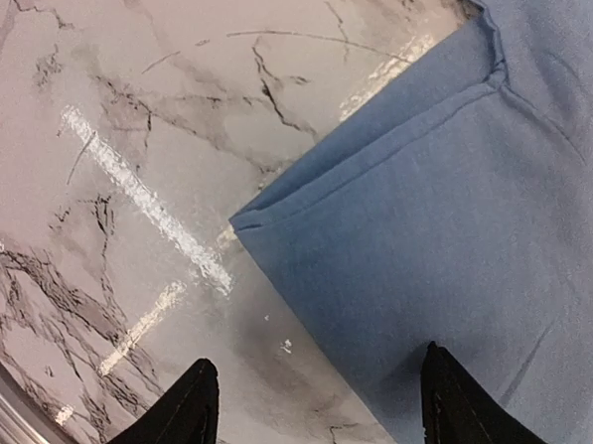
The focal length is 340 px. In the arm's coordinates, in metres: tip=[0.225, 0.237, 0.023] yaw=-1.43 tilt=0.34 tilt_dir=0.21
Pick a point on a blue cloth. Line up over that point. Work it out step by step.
Blue cloth: pixel (462, 218)
Going straight down, the gripper lands at: (314, 353)
Offset right in the picture ≈ 0.046 m
Offset up in the picture ≈ 0.046 m
Picture right, in the arm's axes = (cos(yaw), sin(yaw)) = (cos(-1.43), sin(-1.43)) = (0.140, -0.990)
Picture up, in the arm's axes = (-sin(yaw), cos(yaw)) = (0.990, 0.140)
Move = offset right × picture right + offset up × picture up = 0.046 × (0.140, -0.990) + 0.046 × (0.990, 0.140) = (0.052, -0.039) m
Target = tip + move = (0.225, 0.237) + (0.052, -0.039) = (0.277, 0.198) m
Length of the move = √(0.052² + (-0.039)²) = 0.065 m
Lined up to begin with (within 0.02 m)? 0.065 ≥ 0.02, so no
